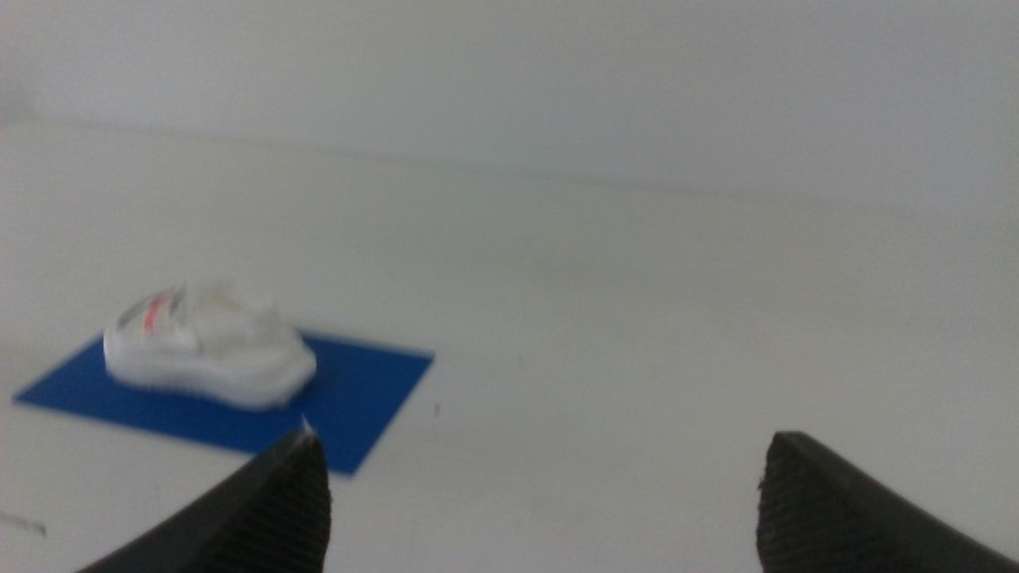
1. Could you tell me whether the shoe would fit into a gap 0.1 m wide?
Yes.
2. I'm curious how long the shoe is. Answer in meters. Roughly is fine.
0.11 m.
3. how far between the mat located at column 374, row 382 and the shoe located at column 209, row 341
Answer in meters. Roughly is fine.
0.09 m.
